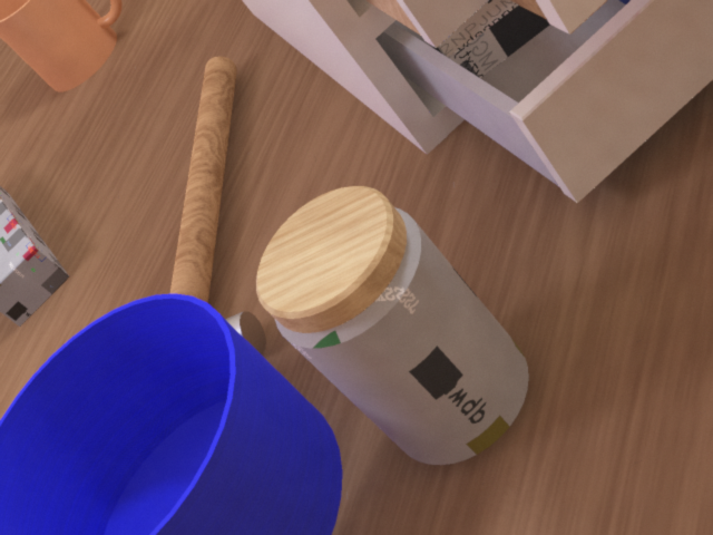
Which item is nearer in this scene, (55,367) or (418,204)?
(55,367)

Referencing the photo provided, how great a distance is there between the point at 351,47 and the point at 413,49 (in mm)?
36

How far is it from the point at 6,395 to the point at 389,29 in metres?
0.378

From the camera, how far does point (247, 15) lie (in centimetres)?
96.2

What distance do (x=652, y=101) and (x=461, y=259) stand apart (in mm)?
134

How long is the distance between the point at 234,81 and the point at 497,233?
0.334 metres

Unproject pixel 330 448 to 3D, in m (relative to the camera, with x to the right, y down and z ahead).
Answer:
(-0.013, 0.093, 0.583)

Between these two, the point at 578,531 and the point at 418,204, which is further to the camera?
the point at 418,204

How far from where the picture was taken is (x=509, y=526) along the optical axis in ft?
1.664

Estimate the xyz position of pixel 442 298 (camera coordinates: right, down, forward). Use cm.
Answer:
(3.7, 1.3, 49.0)

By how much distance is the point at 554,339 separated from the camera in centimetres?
55.9

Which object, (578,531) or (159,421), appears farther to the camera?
(159,421)

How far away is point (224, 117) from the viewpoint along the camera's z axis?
2.770 ft

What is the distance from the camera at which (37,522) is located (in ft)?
2.011

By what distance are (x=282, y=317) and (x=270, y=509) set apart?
105 mm

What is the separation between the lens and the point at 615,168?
1.990ft

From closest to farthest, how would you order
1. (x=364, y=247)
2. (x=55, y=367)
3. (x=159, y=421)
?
(x=364, y=247) < (x=55, y=367) < (x=159, y=421)

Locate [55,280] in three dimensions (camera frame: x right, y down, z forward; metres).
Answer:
(-0.226, 0.010, 0.854)

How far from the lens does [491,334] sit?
0.521 metres

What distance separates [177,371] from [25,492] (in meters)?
0.104

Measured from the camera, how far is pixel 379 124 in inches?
29.72

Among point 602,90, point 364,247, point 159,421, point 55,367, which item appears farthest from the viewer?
point 159,421

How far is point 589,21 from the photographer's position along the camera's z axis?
2.173 ft
